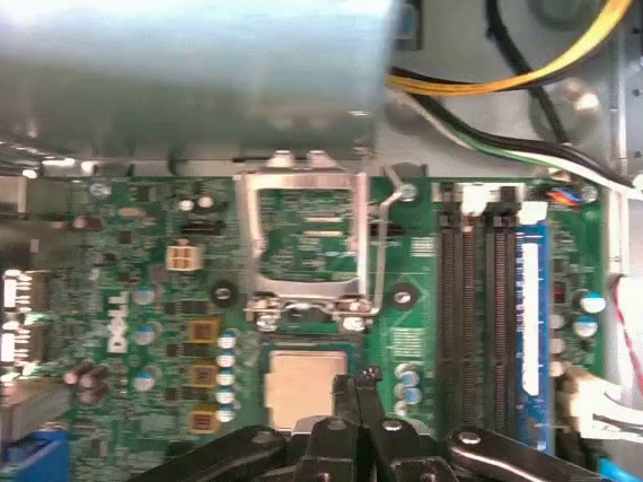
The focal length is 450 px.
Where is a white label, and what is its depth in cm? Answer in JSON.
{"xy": [530, 252], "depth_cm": 16.0}
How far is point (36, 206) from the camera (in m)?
0.175
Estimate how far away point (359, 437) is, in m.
0.103
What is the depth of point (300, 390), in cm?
17.8
